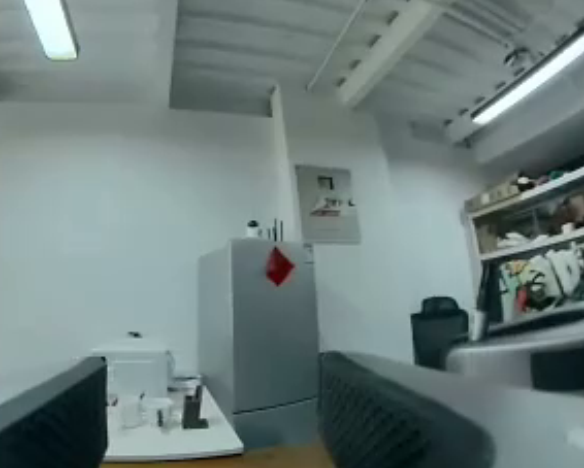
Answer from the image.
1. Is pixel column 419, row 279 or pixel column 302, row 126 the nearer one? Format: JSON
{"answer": "pixel column 302, row 126"}
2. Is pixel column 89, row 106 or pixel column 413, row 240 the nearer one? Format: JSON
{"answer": "pixel column 89, row 106"}
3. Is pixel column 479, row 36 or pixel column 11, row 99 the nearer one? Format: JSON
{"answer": "pixel column 11, row 99"}
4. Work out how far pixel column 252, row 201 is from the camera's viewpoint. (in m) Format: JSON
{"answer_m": 2.16}
